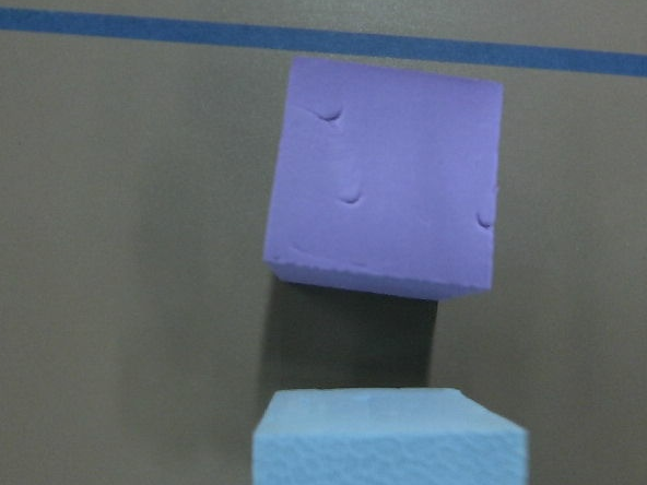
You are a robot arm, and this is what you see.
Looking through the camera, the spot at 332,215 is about 0.135 m away.
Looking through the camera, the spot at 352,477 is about 0.106 m away.
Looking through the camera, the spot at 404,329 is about 0.190 m away.
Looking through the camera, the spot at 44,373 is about 0.186 m away.
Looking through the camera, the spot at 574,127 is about 0.204 m away.
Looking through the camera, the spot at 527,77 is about 0.207 m away.
